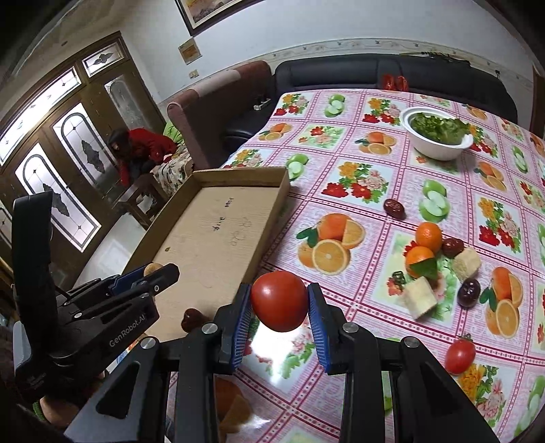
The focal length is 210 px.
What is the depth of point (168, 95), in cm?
229.4
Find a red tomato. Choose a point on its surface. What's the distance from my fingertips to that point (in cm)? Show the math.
Where the fingertips would meet: pixel (279, 292), depth: about 12.9 cm
Red tomato: pixel (279, 297), depth: about 10.5 cm
Ahead = object depth - fingertip depth = 10.5 - 12.9 = -2.4 cm
Right of the fingertips: about -0.1 cm
Down from the fingertips: about -0.4 cm
Total distance = sqrt(ahead^2 + right^2 + down^2) = sqrt((-2.4)^2 + (-0.1)^2 + (-0.4)^2) = 2.4 cm
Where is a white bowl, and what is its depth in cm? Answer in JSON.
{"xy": [439, 151], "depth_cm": 24.7}
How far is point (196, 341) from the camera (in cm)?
6.6
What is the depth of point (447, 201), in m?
0.230
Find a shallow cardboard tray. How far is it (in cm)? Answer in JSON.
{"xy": [213, 229], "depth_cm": 31.7}
